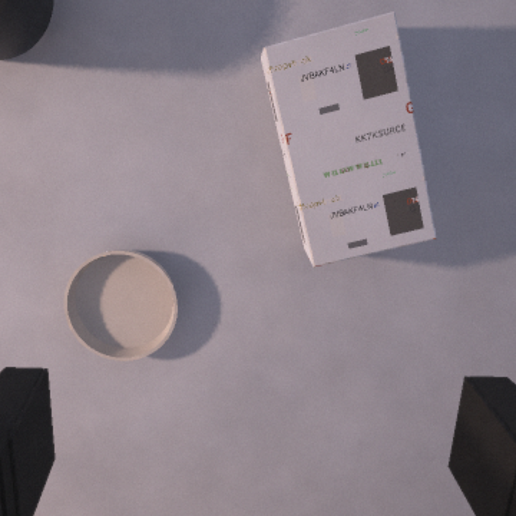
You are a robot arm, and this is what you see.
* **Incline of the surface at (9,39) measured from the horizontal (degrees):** 87
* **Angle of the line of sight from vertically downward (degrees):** 13
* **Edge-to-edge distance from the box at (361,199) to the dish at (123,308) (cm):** 7.2
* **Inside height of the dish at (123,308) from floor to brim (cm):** 1.1
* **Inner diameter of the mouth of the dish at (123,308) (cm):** 5.8
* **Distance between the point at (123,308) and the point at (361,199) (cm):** 14.3
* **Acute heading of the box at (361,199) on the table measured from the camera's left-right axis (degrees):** 77
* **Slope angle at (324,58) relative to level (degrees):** 0
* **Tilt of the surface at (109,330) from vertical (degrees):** 90
